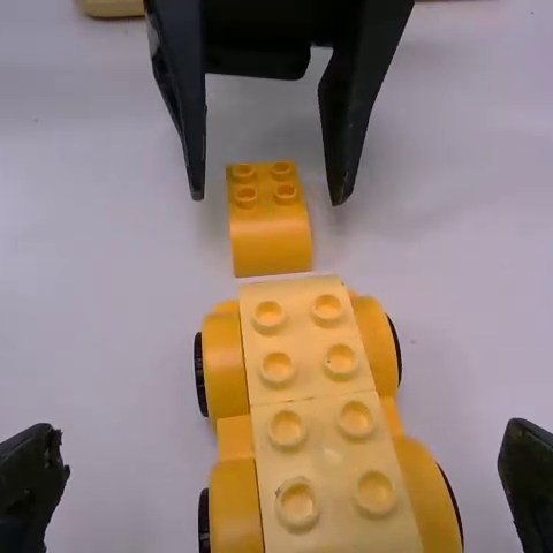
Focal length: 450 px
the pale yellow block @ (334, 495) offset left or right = Right 0.01 metres
